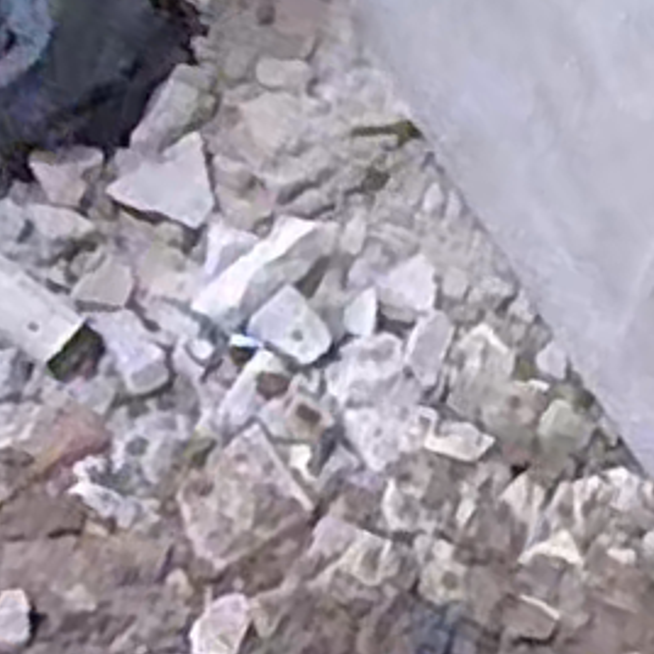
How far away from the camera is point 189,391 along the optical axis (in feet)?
2.793

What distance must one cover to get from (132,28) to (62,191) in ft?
0.395

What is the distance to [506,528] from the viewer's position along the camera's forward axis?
766 mm

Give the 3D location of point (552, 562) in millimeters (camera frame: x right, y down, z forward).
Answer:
(115, 120, 738)

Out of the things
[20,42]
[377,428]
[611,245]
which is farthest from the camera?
[20,42]

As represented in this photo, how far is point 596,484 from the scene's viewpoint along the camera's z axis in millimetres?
772

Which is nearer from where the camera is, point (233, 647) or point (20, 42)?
point (233, 647)

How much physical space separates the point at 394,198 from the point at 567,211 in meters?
0.183

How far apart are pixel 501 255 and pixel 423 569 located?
213 millimetres

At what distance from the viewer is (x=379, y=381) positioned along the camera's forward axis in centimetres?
84.1

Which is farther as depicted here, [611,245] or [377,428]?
[377,428]

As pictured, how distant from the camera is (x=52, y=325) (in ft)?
2.853

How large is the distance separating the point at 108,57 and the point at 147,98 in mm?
38

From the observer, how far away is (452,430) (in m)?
0.814

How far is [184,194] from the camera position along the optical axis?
91.2cm

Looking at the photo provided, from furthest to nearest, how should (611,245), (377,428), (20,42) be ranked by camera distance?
(20,42) > (377,428) > (611,245)

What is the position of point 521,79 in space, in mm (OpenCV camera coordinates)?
(104, -132, 764)

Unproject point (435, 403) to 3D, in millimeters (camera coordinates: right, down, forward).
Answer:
(63, 44, 828)

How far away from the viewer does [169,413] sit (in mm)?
847

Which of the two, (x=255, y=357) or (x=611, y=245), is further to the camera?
(x=255, y=357)

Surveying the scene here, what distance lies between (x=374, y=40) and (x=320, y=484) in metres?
0.308

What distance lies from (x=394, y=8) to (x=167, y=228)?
0.663 feet

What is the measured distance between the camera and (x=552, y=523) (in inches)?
29.96
